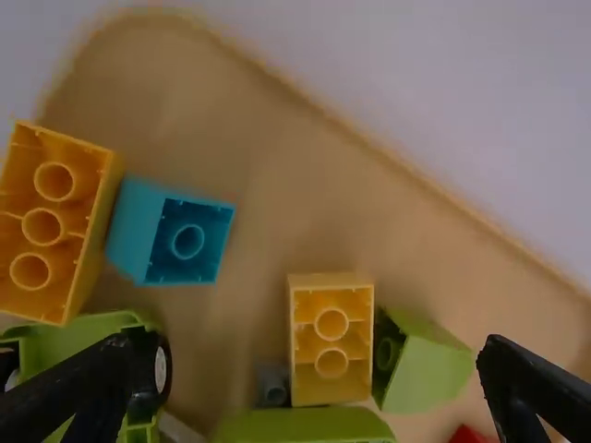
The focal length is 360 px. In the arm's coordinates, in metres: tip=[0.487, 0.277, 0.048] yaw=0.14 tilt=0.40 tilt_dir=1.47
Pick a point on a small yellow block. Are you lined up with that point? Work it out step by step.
Small yellow block: pixel (332, 309)
Going straight down, the gripper lands at: (293, 307)
Gap right in the picture ≈ 0.015 m
Gap up in the picture ≈ -0.001 m
Picture right, in the arm's axes = (cos(yaw), sin(yaw)) = (cos(0.14), sin(0.14)) = (0.990, 0.140)
Picture up, in the arm's axes = (-sin(yaw), cos(yaw)) = (-0.140, 0.990)
Move = gap right * picture right + gap up * picture up = 0.015 * (0.990, 0.140) + (-0.001) * (-0.140, 0.990) = (0.015, 0.001) m
New position = tip + move = (0.487, 0.277) + (0.015, 0.001) = (0.502, 0.278) m
Length of the move = sqrt(0.015^2 + 0.001^2) = 0.015 m
Lined up (within 0.02 m)? 0.015 < 0.02, so yes
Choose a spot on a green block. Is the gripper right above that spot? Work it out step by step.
Green block: pixel (430, 368)
Going straight down, the gripper lands at: (293, 307)
Gap right in the picture ≈ 0.051 m
Gap up in the picture ≈ -0.023 m
Picture right, in the arm's axes = (cos(yaw), sin(yaw)) = (cos(0.14), sin(0.14)) = (0.990, 0.140)
Picture up, in the arm's axes = (-sin(yaw), cos(yaw)) = (-0.140, 0.990)
Move = gap right * picture right + gap up * picture up = 0.051 * (0.990, 0.140) + (-0.023) * (-0.140, 0.990) = (0.054, -0.016) m
New position = tip + move = (0.487, 0.277) + (0.054, -0.016) = (0.541, 0.261) m
Length of the move = sqrt(0.054^2 + (-0.016)^2) = 0.056 m
Lined up (within 0.02 m)? 0.056 >= 0.02, so no
